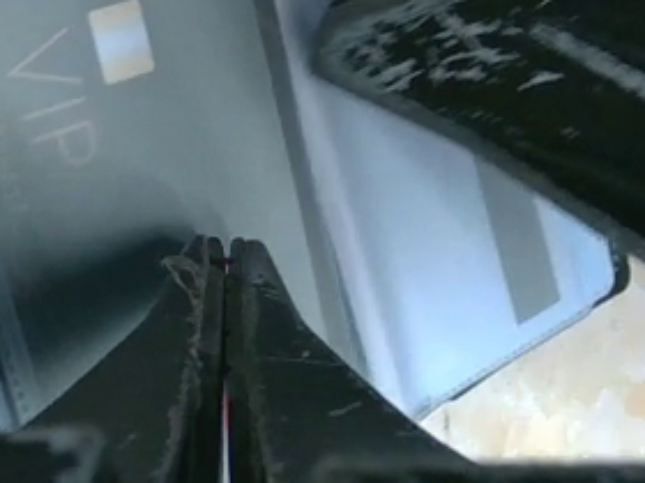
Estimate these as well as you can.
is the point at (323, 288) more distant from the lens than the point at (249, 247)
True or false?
true

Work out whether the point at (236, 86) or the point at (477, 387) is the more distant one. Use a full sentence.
Of the point at (236, 86) and the point at (477, 387), the camera is farther from the point at (477, 387).

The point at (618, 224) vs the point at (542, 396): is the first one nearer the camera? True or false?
true

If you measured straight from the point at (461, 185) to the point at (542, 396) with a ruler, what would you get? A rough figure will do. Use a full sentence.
Measured in 3D, the distance from the point at (461, 185) to the point at (542, 396) is 6 cm.

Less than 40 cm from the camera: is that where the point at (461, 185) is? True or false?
true

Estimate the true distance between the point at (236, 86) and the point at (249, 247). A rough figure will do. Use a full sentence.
The Euclidean distance from the point at (236, 86) to the point at (249, 247) measures 3 cm.

